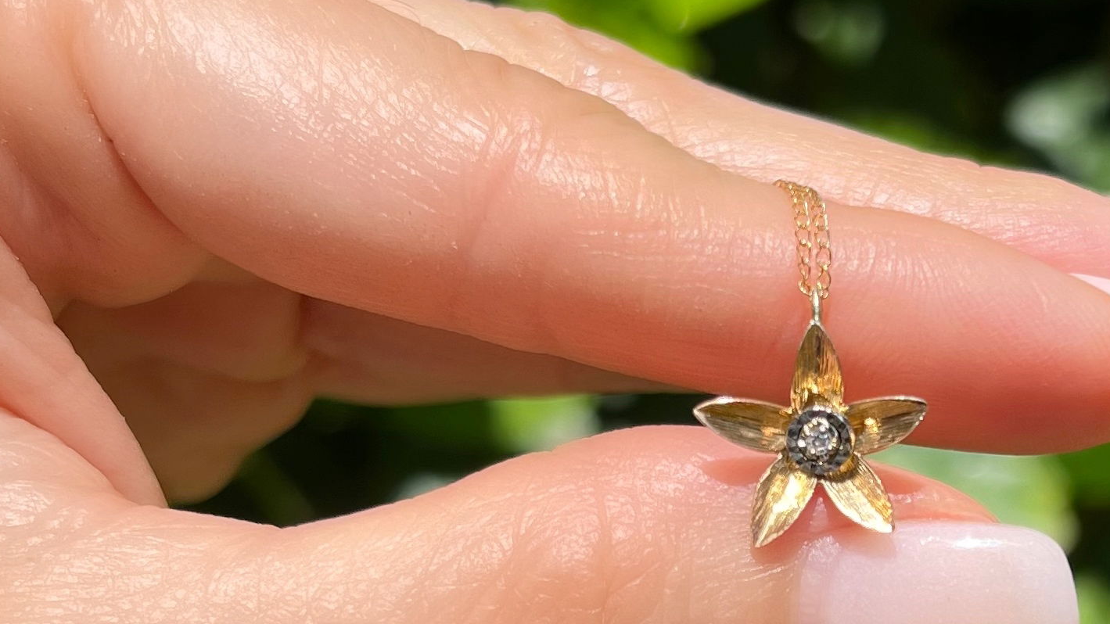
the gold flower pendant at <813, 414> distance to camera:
15 cm.
